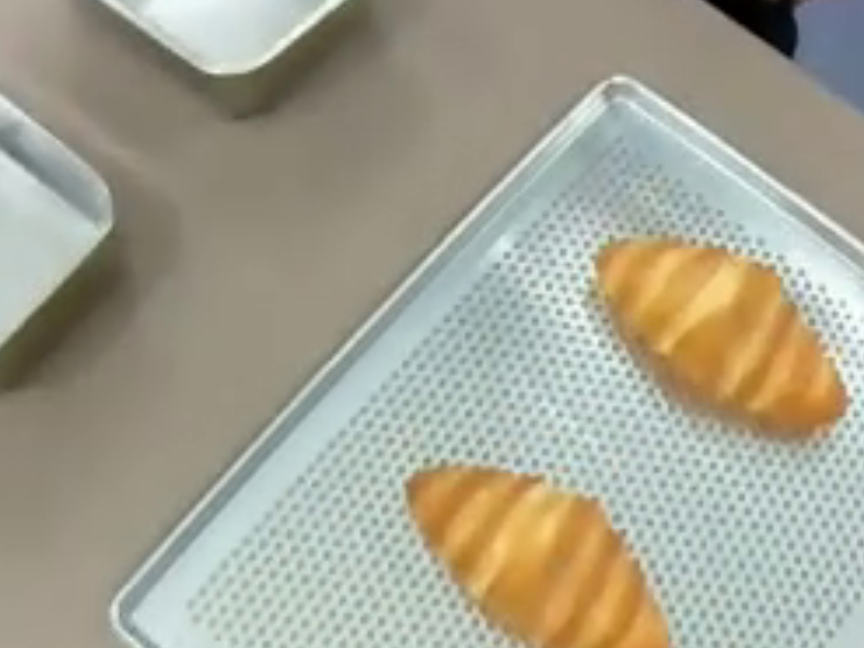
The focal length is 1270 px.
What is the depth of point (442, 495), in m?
0.590
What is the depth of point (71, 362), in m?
0.625
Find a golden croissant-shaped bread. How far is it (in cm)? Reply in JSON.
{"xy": [536, 551], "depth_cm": 57.0}
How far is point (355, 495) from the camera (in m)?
0.618
